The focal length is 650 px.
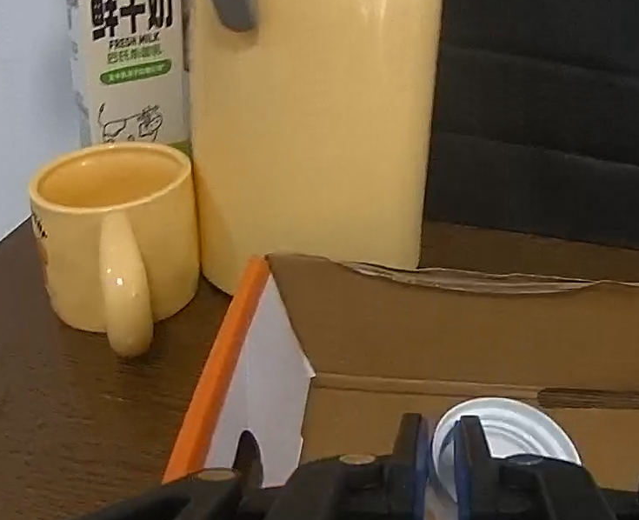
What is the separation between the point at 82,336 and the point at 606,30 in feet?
1.22

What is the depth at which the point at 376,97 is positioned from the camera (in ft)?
1.04

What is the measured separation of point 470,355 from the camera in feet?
0.96

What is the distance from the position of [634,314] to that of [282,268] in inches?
6.30

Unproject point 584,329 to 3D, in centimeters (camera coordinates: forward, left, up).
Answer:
(27.7, -12.0, -3.2)

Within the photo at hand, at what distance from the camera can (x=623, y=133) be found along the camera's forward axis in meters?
0.40

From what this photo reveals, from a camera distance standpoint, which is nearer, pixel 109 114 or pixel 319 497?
pixel 319 497

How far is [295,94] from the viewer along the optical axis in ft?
1.00

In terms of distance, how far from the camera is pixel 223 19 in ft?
0.92

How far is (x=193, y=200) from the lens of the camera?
363 millimetres

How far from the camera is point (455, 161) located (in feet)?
1.48

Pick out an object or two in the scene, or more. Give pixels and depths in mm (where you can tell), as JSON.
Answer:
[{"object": "open cardboard box", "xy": [561, 329], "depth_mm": 279}, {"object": "black paper bag", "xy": [569, 3], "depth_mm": 378}, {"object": "milk carton", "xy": [126, 20], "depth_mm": 397}, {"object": "white bottle cap", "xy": [513, 442]}, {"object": "yellow thermos jug", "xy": [317, 37], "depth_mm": 293}, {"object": "yellow mug", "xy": [113, 237], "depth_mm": 298}]

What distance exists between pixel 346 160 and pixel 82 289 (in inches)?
6.08

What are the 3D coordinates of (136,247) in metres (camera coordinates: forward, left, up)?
(0.299, 0.087, 0.006)

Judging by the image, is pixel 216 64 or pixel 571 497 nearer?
pixel 571 497

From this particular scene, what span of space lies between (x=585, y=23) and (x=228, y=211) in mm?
257

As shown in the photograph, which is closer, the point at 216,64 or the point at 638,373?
the point at 638,373

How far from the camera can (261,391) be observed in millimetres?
244
